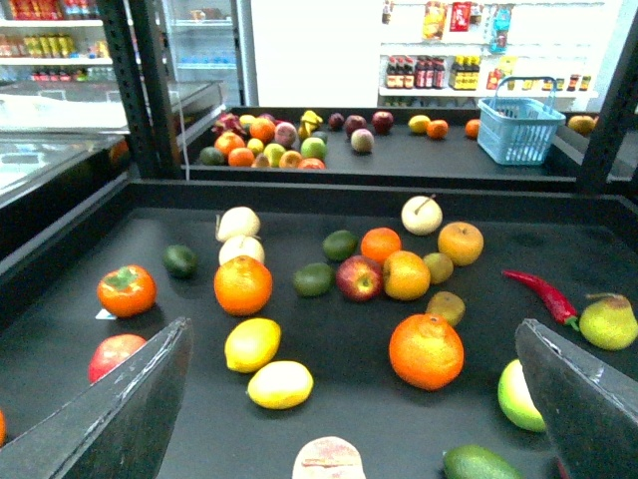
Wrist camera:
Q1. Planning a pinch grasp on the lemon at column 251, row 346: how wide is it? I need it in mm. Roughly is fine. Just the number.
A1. 82

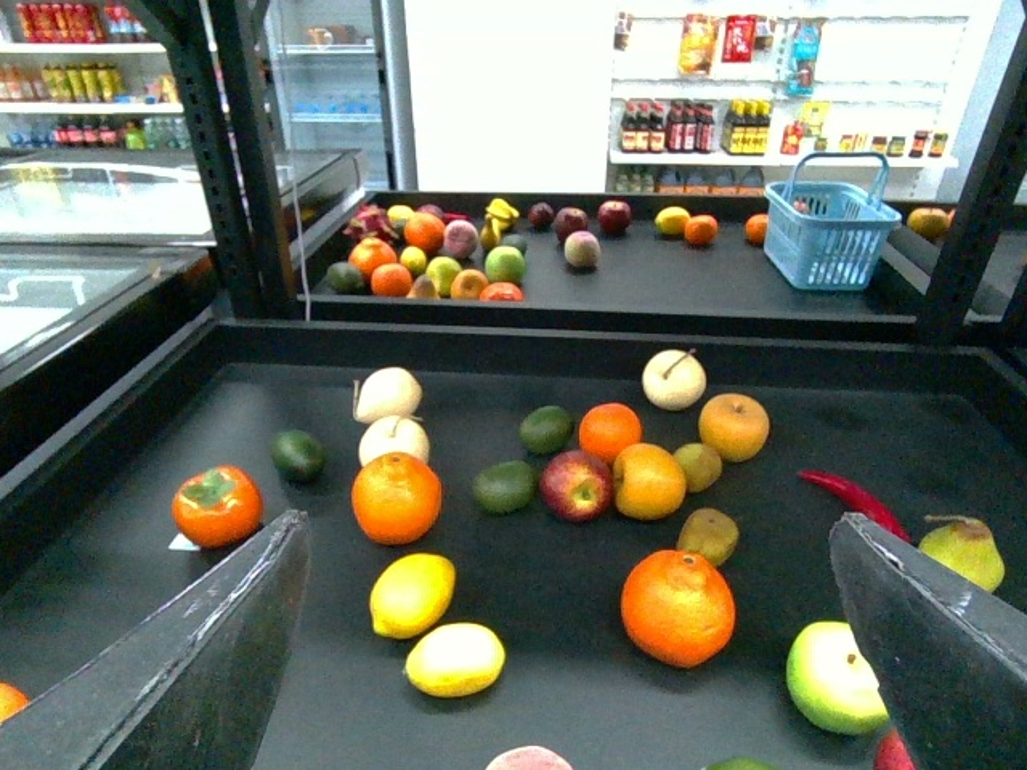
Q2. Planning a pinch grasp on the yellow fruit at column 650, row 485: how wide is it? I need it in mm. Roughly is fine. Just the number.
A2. 80

